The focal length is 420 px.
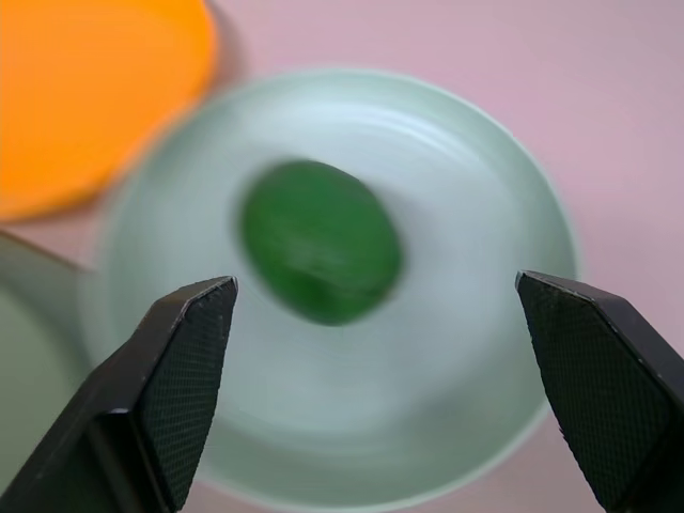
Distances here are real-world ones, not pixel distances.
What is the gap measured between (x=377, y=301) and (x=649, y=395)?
0.316 ft

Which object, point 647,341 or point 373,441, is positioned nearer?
point 647,341

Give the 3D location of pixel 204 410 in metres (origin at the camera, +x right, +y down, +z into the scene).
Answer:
(-0.025, 0.030, 0.080)

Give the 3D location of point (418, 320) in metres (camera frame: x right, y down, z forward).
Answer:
(0.034, 0.027, 0.176)

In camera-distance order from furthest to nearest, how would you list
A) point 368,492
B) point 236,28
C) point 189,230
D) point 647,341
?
point 236,28 → point 189,230 → point 368,492 → point 647,341

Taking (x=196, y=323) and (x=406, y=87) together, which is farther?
(x=406, y=87)

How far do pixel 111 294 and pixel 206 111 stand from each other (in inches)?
3.68

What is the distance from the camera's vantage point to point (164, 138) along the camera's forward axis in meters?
0.184

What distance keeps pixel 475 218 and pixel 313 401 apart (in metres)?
0.109

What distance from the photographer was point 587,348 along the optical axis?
2.92 inches

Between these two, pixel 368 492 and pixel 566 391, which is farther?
pixel 368 492

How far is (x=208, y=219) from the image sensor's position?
0.620 feet

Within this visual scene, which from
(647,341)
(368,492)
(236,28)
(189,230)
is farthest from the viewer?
(236,28)

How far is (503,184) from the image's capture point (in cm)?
19.7

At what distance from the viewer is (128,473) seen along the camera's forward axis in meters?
0.061

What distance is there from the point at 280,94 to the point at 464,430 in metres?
0.173

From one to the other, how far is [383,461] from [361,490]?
12 millimetres

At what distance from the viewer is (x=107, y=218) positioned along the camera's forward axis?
0.548 feet

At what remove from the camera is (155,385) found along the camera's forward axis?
0.062m

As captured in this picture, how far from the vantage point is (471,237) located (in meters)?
0.192

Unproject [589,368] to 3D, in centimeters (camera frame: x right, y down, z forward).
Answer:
(4.4, 2.0, 7.3)

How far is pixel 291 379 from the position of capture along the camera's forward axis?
0.162 meters

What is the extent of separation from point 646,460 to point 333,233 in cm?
10.5
